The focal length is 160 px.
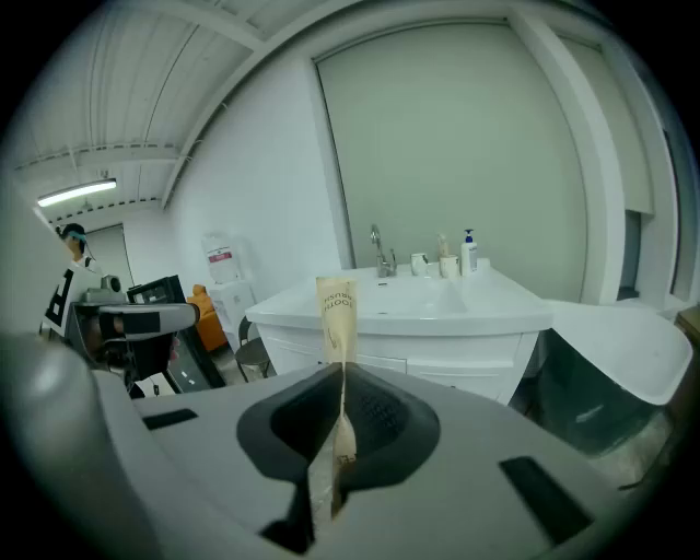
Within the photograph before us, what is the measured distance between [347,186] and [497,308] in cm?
100.5

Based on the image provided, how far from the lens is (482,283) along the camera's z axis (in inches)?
20.93

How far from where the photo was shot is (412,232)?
902 mm

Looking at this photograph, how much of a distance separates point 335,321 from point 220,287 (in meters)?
1.529

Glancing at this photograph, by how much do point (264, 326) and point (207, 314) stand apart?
1.647 m

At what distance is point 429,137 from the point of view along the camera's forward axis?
2.303ft

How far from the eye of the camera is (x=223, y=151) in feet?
3.824

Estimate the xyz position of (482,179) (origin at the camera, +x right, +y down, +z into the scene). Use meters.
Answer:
(0.719, -0.537, 0.663)

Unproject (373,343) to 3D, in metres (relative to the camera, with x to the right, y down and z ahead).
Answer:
(0.069, 0.182, 0.448)

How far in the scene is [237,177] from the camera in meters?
1.154

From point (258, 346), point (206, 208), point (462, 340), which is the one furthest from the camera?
point (206, 208)

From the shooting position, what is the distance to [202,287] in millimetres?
2054

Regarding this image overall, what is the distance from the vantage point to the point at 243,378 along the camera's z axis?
1.240 metres

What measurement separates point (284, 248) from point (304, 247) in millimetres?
184

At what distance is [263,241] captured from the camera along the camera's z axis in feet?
3.939

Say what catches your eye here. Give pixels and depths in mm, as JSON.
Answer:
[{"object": "flat tan paper toothbrush packet", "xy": [337, 311], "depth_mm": 118}]

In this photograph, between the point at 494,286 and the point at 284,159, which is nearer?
the point at 494,286

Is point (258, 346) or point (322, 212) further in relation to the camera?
point (258, 346)
